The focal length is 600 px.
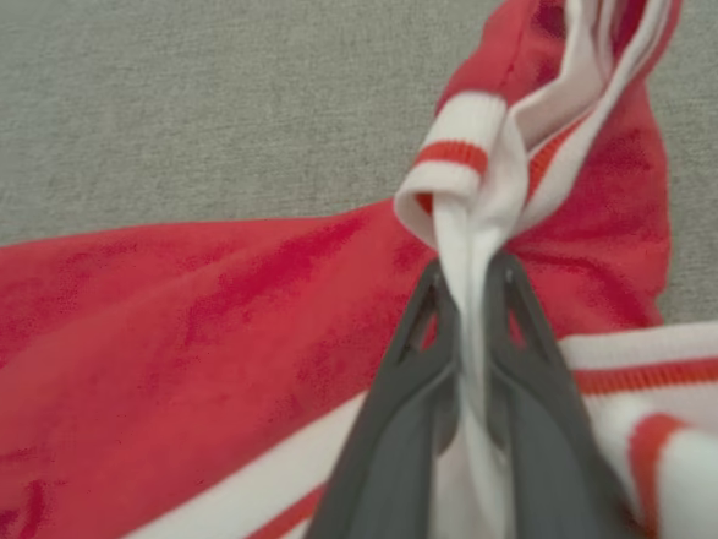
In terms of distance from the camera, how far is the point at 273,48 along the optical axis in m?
0.198

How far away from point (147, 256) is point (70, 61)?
0.357ft

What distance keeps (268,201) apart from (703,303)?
4.31 inches

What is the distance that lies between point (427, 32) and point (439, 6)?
14 millimetres

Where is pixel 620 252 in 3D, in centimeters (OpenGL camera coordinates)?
(5.6, 0.3, -12.2)

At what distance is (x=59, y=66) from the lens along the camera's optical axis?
22.2 centimetres

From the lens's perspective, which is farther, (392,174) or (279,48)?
(279,48)

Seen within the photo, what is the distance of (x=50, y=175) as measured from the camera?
0.191 m

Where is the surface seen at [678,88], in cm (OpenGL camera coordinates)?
(8.7, 4.9, -15.1)

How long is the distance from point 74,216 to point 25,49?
98 mm

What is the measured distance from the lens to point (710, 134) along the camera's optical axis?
141 mm

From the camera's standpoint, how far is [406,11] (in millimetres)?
194

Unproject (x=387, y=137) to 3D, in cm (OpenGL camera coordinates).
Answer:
(0.8, 3.6, -16.5)

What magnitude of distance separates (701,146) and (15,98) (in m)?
0.218

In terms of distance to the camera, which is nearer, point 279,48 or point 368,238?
point 368,238

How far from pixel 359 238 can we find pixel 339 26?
3.59 inches

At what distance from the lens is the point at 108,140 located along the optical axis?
0.634 feet

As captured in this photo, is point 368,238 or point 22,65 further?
point 22,65

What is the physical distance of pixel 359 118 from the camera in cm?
17.2

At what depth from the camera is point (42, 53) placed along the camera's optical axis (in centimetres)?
23.0

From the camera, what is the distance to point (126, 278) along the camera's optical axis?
155 millimetres
